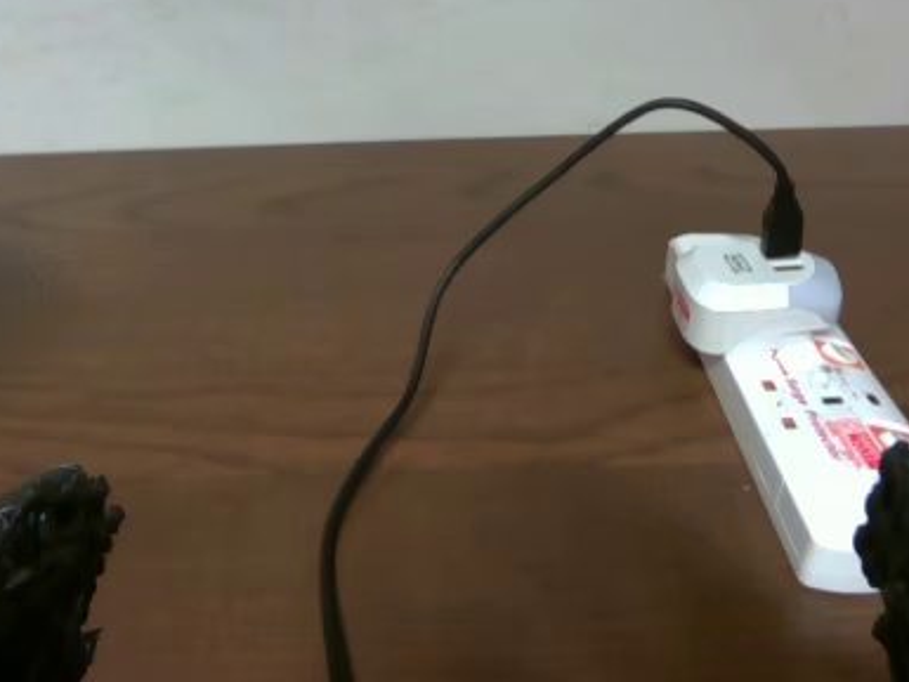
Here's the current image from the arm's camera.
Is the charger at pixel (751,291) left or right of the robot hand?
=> Right, judging by the image.
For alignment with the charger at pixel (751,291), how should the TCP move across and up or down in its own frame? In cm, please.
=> The gripper should go 12.0 cm to the right and 7.9 cm down.
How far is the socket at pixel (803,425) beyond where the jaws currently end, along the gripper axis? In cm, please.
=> About 17.4 cm along the axis.
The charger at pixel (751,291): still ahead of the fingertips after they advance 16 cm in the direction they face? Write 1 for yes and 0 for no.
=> 1
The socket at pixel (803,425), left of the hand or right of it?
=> The socket at pixel (803,425)? right.
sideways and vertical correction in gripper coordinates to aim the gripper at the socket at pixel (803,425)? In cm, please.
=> To line the gripper up with the socket at pixel (803,425) in its own frame, it should move 13.1 cm to the right and 11.5 cm down.
